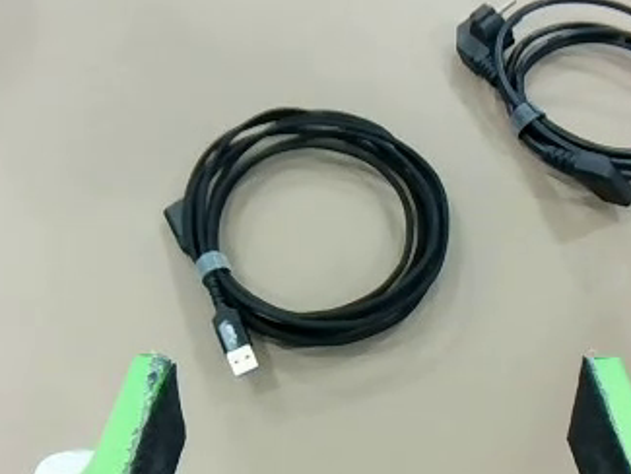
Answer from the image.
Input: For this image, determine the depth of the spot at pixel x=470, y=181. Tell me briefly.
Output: 42.0 cm.
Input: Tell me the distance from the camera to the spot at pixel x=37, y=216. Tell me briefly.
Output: Depth: 41.0 cm.
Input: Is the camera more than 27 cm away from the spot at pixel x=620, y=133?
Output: yes
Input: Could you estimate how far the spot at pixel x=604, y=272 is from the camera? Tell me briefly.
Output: 38.6 cm or so.
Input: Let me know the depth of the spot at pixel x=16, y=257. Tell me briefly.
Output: Maybe 39.4 cm.
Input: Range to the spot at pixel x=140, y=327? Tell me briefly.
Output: 37.1 cm, roughly.
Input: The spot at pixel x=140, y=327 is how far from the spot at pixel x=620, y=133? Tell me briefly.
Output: 33.1 cm or so.
